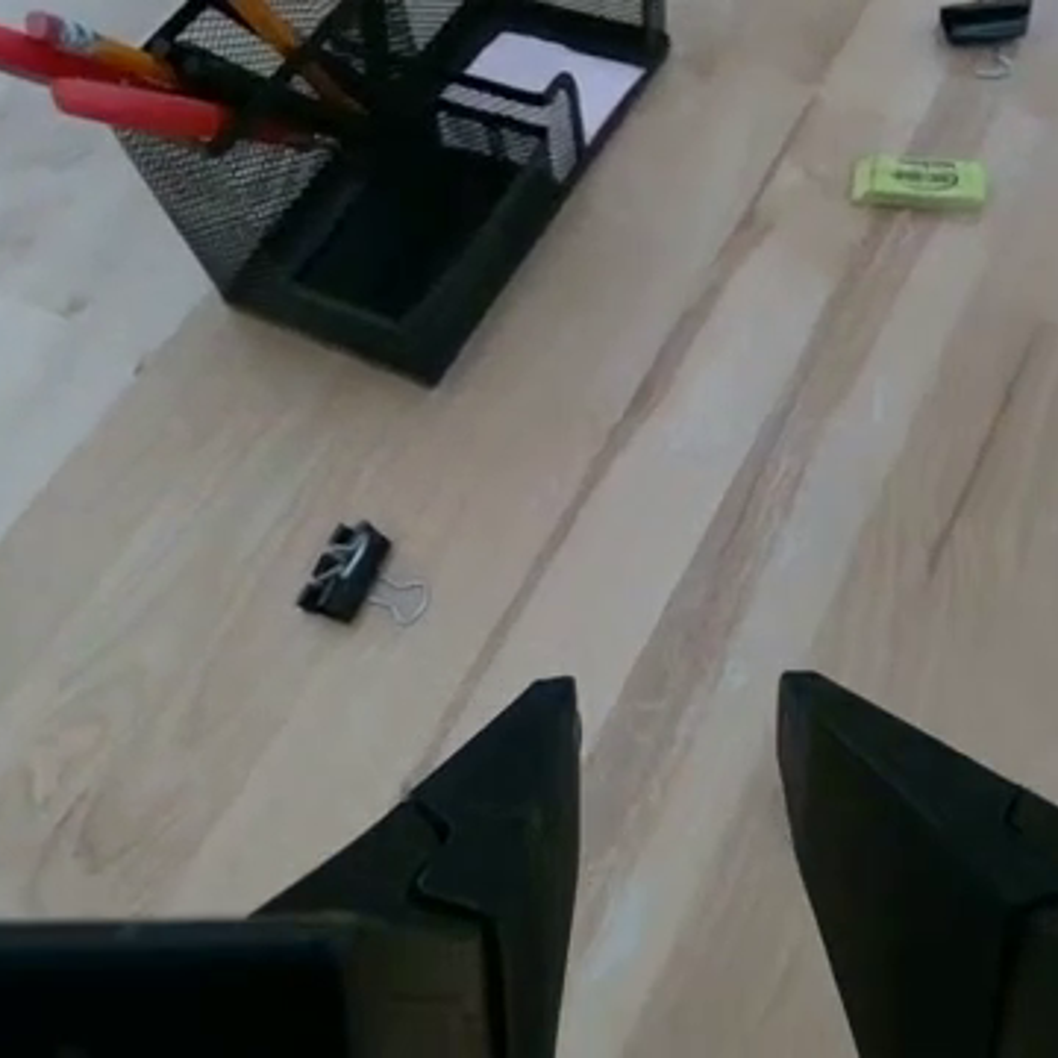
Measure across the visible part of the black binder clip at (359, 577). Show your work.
Real size ≈ 4.1 cm
Endpoints: (318, 557), (423, 610)
Size in pixels = √((423 - 318)² + (610 - 557)²) = 118 px
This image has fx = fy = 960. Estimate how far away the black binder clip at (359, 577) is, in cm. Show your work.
Depth = focal length · real size / size in pixels = 960 · 4.1 / 118 = 33.4 cm
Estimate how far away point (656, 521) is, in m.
0.33
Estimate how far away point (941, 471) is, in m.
0.32
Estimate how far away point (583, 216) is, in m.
0.39
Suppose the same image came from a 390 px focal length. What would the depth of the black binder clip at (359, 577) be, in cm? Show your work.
Depth = focal length · real size / size in pixels = 390 · 4.1 / 118 = 13.6 cm
